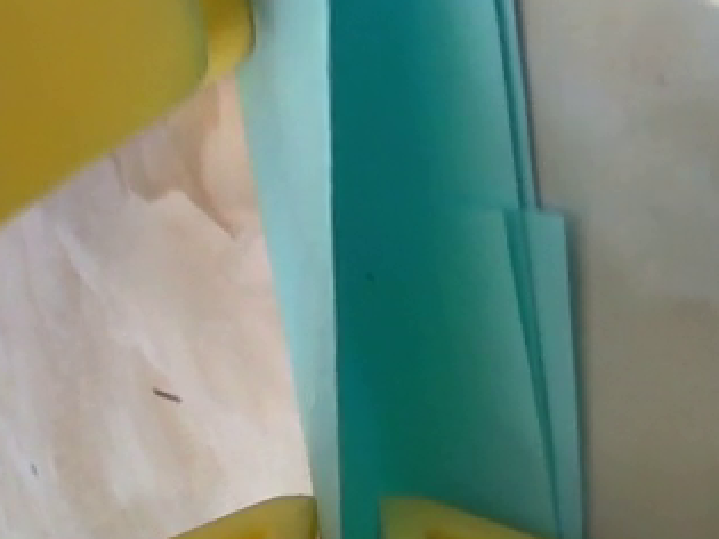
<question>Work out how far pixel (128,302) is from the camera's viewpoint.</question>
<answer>155 millimeters.</answer>
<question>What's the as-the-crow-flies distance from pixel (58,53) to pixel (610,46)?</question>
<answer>45 millimeters.</answer>
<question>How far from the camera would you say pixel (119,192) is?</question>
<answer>150 millimeters.</answer>
